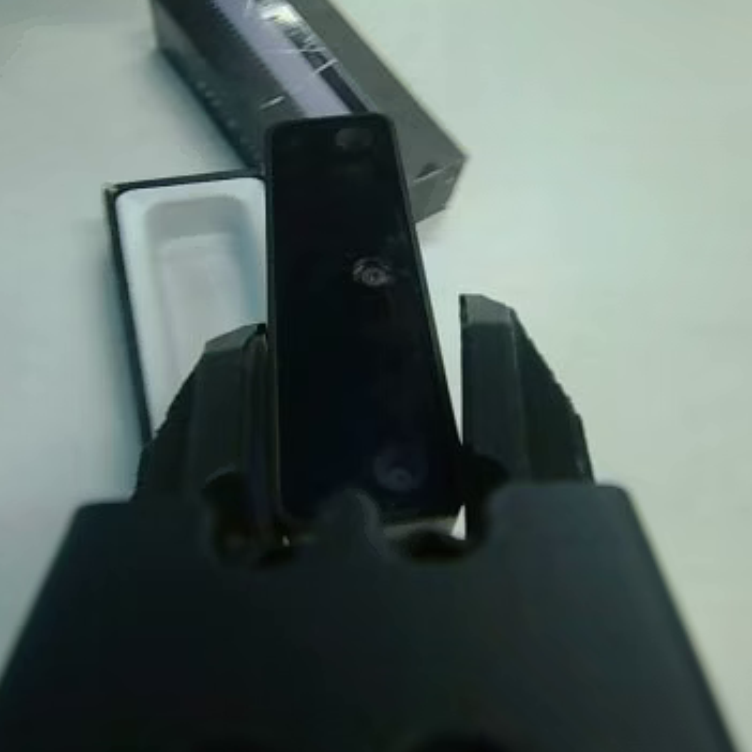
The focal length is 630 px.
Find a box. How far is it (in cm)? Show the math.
Pixel: (260, 43)
Endpoints: (236, 148), (360, 40)
Size in pixels = √((360 - 236)² + (148 - 40)²) = 164 px
Actual size ≈ 5.6 cm
Distance from the camera = focal length × actual size / size in pixels = 630 × 5.6 / 164 = 21.5 cm
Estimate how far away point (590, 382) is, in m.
0.203
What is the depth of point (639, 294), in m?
0.220
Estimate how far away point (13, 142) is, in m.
0.208
